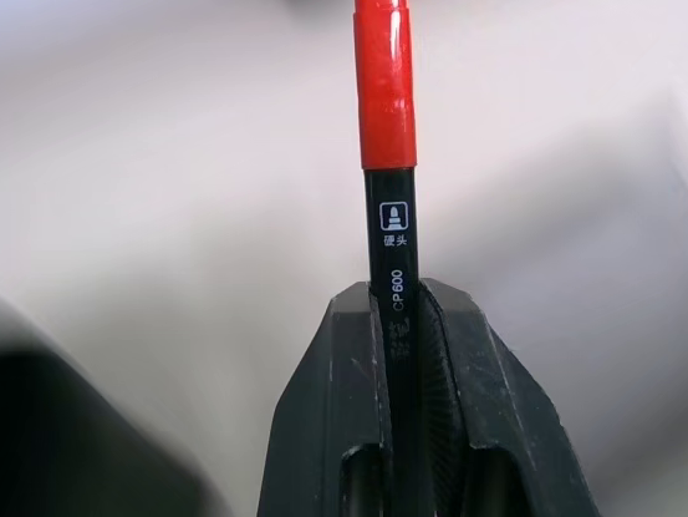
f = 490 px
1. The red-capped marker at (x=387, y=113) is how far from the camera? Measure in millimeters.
89 mm
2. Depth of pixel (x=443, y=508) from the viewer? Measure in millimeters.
67 mm
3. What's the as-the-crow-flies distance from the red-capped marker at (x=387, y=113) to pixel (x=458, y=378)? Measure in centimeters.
4.9 cm
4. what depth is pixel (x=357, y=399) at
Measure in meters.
0.063 m
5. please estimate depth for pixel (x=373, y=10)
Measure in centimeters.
8.9 cm
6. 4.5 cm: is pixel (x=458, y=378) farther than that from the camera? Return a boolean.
true
